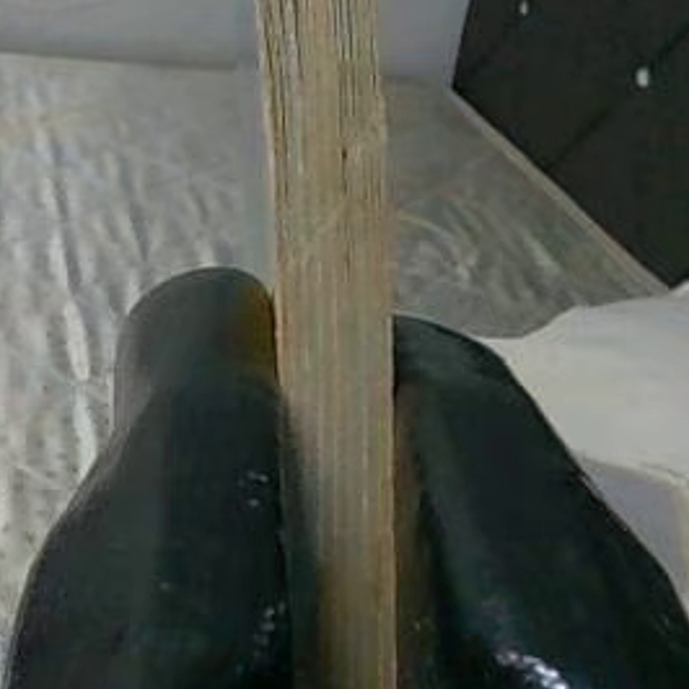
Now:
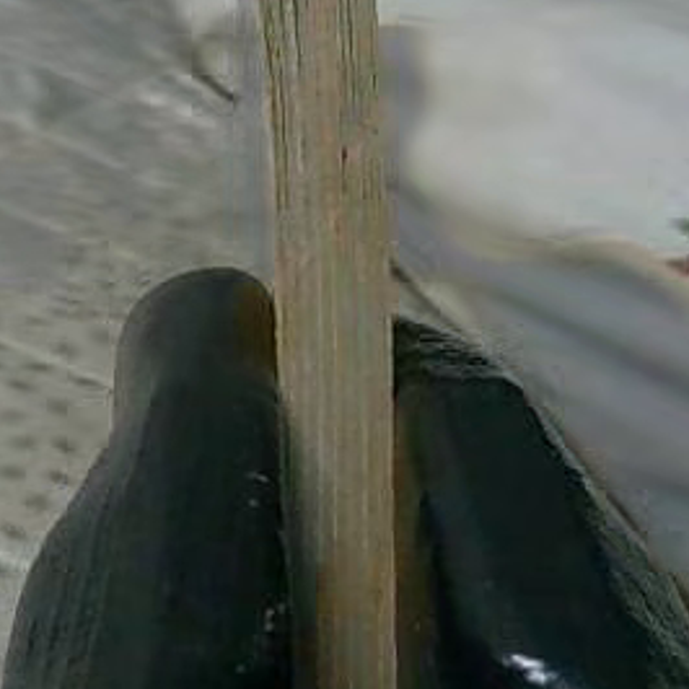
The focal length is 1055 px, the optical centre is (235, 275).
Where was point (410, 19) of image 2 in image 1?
[676, 479]
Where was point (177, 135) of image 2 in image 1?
hidden
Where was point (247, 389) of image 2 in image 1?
on the gripper
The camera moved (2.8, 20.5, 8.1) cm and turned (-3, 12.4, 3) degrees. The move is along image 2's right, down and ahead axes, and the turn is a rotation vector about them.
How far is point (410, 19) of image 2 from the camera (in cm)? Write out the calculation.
Match in image 1: (676, 479)
Lens distortion: small
Without the rotation = (676, 479) rotated by (3, -12.4, -3) degrees = (432, 395)
Disparity in y = 395 - 19 = 376 px
Pixels from centre = 395 - 275 = 120 px
Depth = (focal length * move down - pixels from centre * move ahead) / disparity = (1055 * 20.5 - 120 * 8.1) / 376 = (21627.5 - 972) / 376 = 20655.5 / 376 = 54.9 cm
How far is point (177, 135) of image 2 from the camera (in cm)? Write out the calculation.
Match in image 1: hidden, so can't triangulate
Depth by eye ~ 64.8 cm
